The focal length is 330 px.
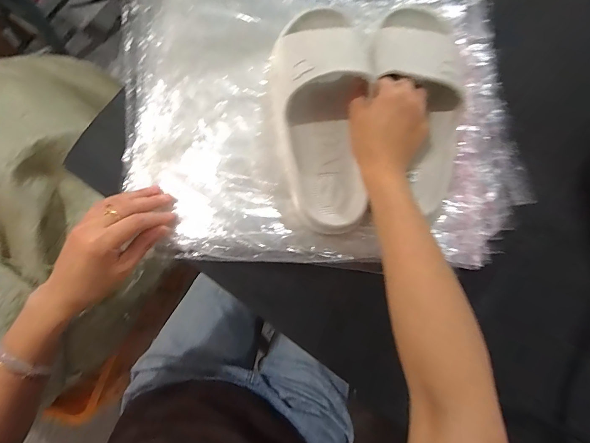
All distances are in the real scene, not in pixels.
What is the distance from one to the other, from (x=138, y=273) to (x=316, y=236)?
1.275 feet

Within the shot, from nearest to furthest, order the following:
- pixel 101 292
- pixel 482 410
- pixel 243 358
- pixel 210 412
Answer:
pixel 482 410 → pixel 101 292 → pixel 210 412 → pixel 243 358

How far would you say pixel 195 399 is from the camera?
1.454 ft

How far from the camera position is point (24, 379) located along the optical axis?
0.30m

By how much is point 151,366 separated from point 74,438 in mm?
854

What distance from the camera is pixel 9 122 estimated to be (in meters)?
0.50

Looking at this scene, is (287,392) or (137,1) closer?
(137,1)

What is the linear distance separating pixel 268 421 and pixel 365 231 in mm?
280

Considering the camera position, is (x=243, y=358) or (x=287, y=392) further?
(x=243, y=358)

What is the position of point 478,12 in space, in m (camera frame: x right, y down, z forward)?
(0.231, -0.266, 0.436)

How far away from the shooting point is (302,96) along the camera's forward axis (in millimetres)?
387

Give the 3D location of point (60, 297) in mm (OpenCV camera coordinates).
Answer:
(-214, 69, 289)

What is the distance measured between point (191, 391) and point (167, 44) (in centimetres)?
45.5

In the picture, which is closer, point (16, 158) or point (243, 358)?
point (16, 158)

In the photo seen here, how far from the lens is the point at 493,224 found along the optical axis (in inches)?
14.69

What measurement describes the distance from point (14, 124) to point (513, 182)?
27.77 inches

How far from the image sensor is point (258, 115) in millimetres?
387

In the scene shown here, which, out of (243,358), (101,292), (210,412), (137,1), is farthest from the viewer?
(243,358)

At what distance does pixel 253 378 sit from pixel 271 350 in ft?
0.20

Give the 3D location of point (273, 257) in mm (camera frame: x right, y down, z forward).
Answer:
(-24, 39, 361)

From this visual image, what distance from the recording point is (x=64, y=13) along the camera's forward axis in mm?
1290

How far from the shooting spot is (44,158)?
508mm

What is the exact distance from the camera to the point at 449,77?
366 millimetres
